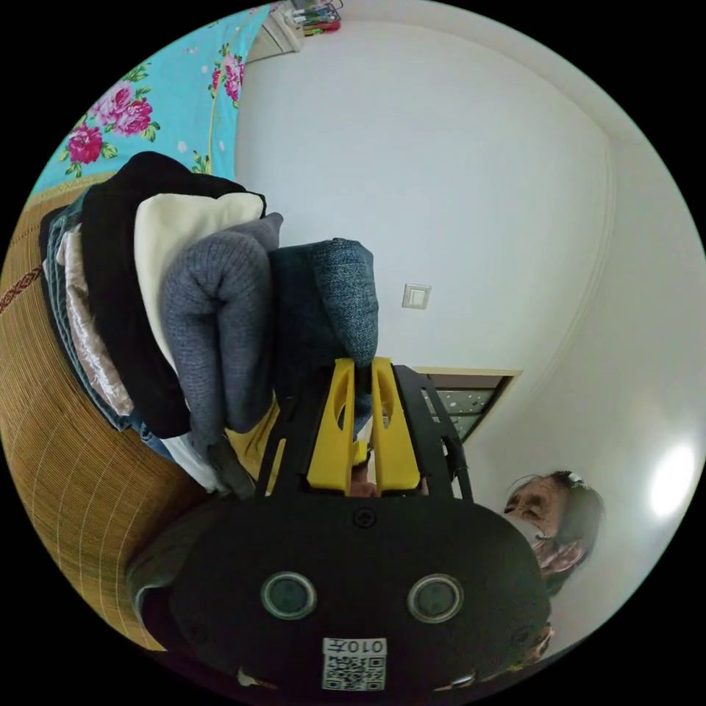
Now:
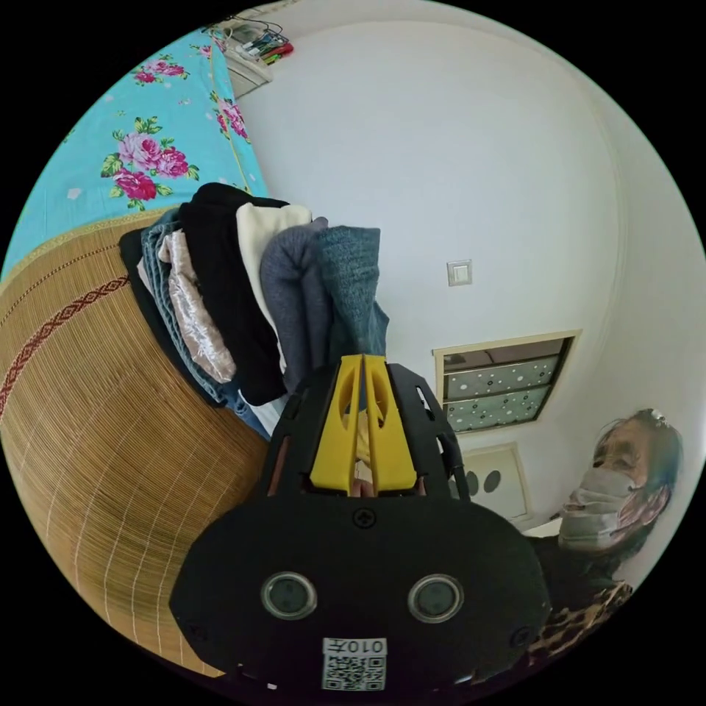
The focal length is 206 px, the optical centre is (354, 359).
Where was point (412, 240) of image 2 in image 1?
[377, 253]
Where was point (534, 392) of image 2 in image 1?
[464, 418]
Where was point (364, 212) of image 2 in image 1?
[335, 212]
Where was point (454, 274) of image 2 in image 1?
[410, 296]
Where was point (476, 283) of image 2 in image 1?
[429, 309]
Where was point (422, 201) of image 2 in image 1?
[399, 217]
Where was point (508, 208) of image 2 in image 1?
[484, 247]
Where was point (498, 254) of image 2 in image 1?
[459, 288]
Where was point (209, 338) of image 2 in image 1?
[102, 369]
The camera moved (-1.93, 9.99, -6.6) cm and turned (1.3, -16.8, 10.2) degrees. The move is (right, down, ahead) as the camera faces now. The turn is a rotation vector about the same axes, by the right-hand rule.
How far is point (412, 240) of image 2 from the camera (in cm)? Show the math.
Same point in image 1: (377, 253)
Lens distortion: too large to triangulate
Depth ≈ 110.7 cm
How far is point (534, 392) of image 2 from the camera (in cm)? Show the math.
Same point in image 1: (464, 418)
Lens distortion: too large to triangulate
Depth ≈ 175.0 cm
